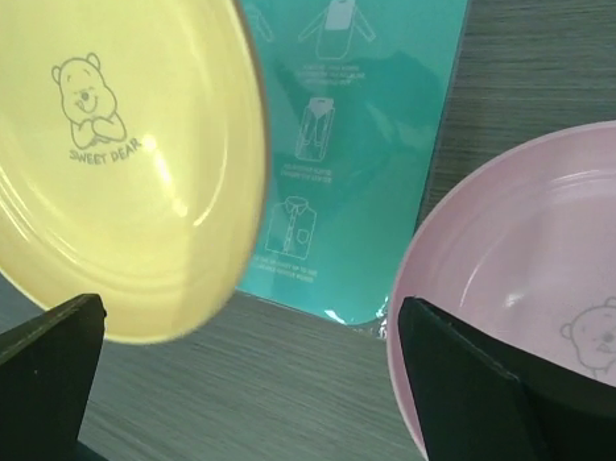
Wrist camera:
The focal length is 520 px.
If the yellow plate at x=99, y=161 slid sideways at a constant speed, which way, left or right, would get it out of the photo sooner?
left
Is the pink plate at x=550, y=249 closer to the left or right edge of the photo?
right
